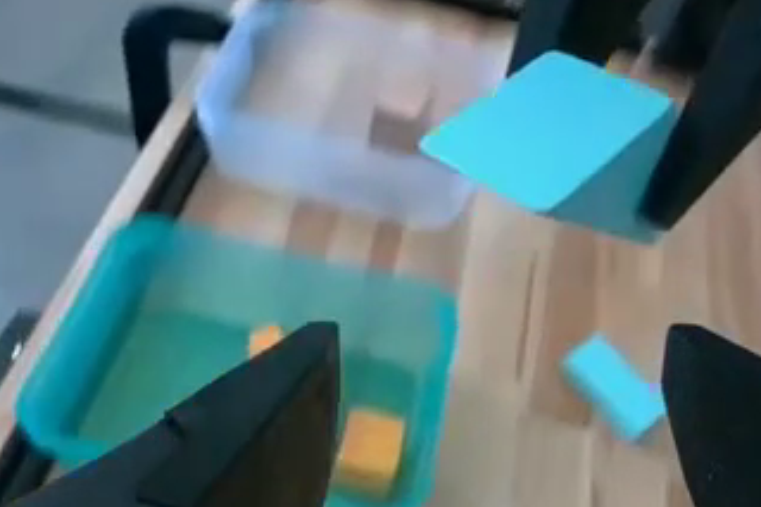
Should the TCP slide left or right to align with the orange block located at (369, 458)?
Left.
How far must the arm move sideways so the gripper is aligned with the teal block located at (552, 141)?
Right: 1.2 centimetres.
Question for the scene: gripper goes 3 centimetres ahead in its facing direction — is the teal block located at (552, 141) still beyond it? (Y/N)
Y.
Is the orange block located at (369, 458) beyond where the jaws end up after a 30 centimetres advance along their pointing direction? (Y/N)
N.
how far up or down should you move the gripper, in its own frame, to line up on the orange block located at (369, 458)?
Down: 18.1 centimetres.
